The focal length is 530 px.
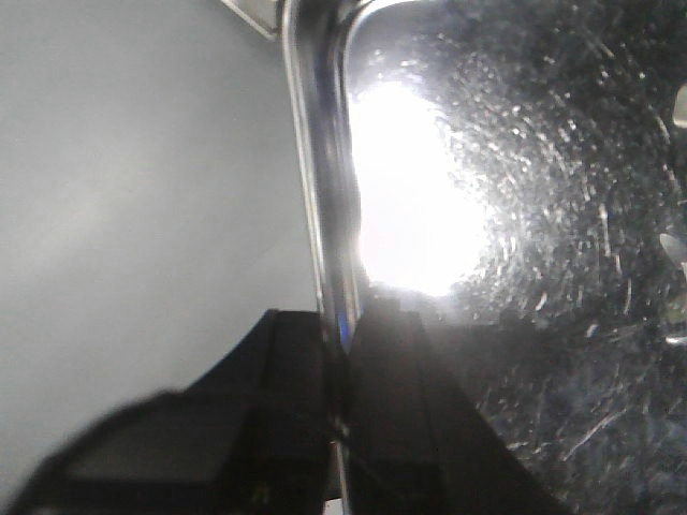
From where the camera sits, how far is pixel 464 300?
17.2 cm

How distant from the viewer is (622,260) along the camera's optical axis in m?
0.169

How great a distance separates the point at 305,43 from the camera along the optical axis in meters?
0.139

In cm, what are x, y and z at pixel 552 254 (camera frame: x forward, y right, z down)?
(17.0, 7.1, 0.6)

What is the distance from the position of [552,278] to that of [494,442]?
10.5cm

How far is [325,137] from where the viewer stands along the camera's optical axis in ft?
0.475

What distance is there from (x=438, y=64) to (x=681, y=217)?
3.42 inches

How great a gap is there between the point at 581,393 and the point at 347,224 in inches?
3.79

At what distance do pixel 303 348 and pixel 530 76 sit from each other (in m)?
0.113

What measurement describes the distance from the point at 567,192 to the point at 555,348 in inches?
1.99

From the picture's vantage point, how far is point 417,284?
16.6cm

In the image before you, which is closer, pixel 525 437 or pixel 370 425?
pixel 370 425

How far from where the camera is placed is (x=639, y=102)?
0.162 m

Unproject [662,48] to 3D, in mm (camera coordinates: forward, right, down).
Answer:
(155, 97, -54)

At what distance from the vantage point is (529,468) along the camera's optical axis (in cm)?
17.0

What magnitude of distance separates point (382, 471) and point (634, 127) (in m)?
0.141

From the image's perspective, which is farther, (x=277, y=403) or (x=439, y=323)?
(x=439, y=323)

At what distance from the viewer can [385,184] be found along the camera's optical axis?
0.162 m

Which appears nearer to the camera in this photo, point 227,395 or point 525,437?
point 227,395

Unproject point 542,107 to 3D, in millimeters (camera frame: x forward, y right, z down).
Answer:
(166, 66, -39)

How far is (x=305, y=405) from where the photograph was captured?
3.54 inches
